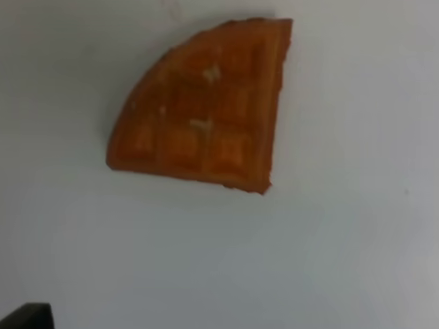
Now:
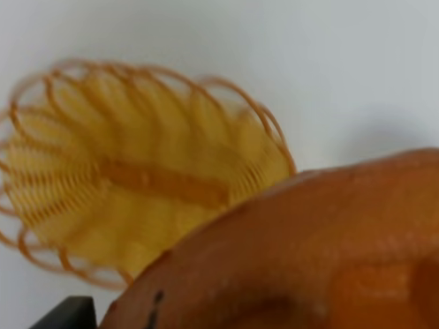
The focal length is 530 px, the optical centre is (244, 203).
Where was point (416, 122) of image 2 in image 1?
out of view
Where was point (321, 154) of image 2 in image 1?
out of view
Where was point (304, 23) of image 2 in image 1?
out of view
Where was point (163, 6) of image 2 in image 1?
out of view
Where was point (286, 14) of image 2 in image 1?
out of view
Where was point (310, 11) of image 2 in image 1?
out of view
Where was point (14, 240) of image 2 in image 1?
out of view
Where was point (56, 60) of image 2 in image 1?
out of view
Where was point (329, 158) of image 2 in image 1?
out of view
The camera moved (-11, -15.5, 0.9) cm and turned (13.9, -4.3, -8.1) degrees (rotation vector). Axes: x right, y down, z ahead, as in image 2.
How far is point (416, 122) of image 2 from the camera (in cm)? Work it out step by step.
Same point in image 1: out of view, so can't triangulate
Depth ≈ 30.9 cm
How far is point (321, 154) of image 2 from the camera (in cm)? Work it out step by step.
Same point in image 1: out of view, so can't triangulate
Depth ≈ 31.8 cm
